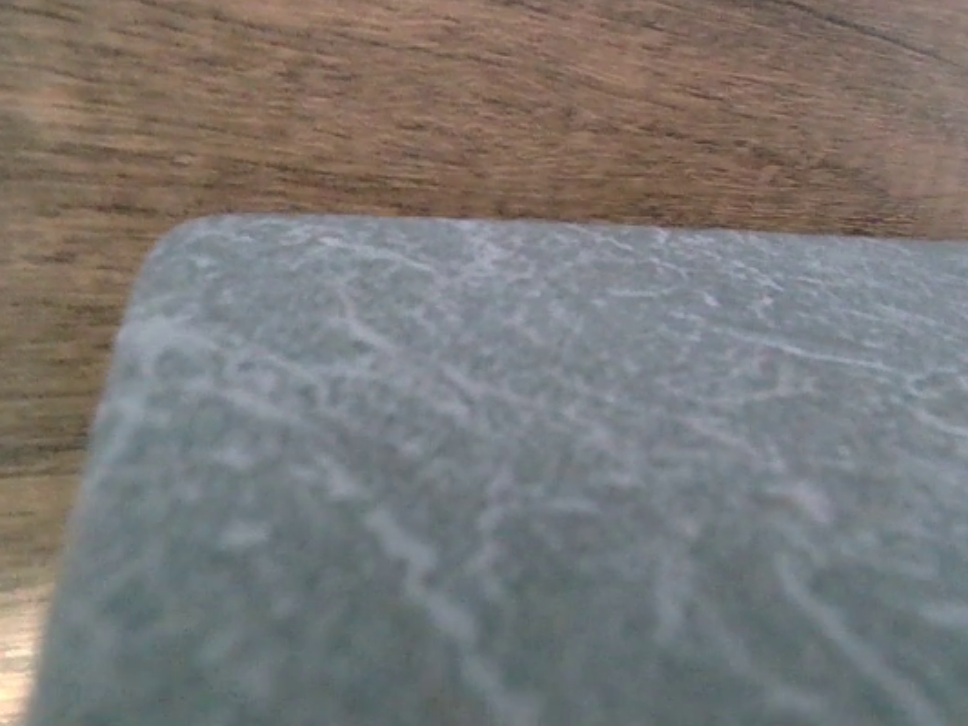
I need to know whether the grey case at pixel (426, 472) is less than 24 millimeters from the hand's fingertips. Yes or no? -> no
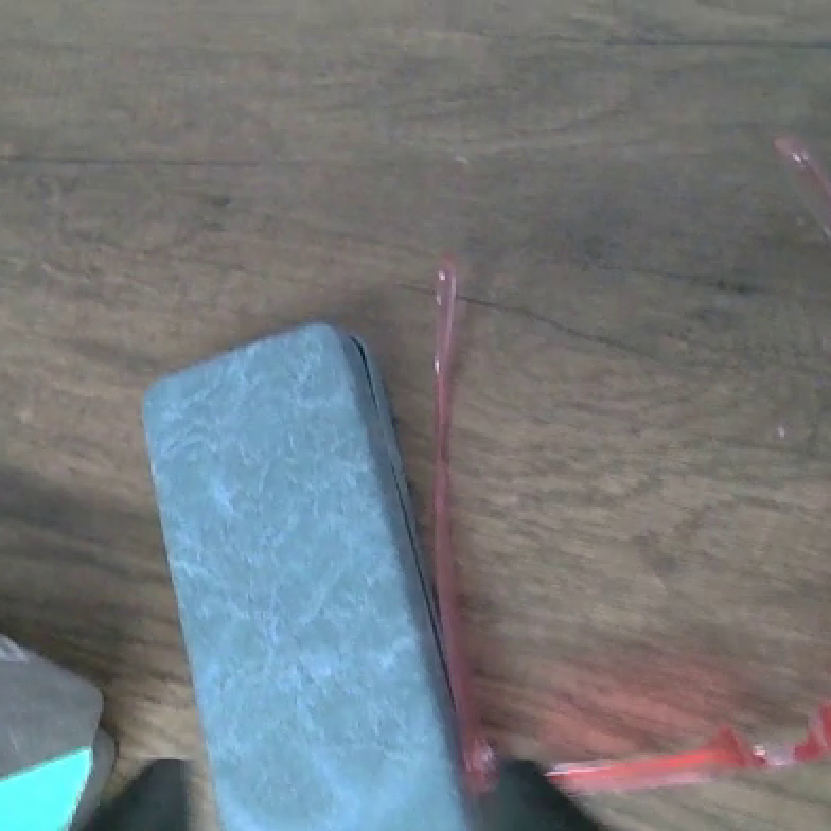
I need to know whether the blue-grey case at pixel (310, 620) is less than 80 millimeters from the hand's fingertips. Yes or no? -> no
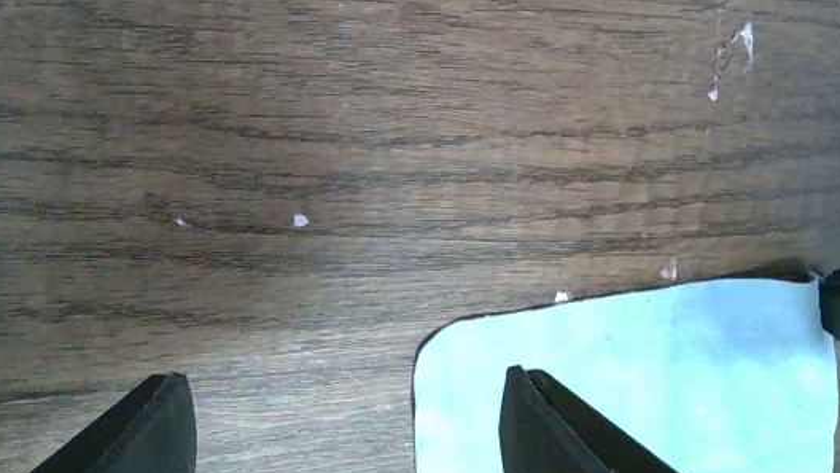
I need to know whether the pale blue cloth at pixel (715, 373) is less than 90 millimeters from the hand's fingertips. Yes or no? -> no
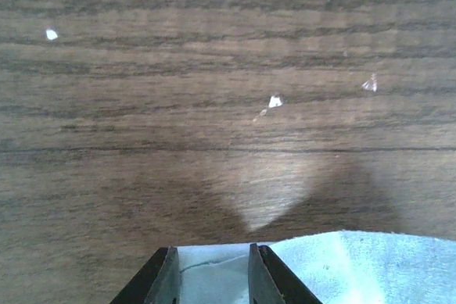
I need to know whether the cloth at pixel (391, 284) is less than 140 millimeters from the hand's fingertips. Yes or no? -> yes
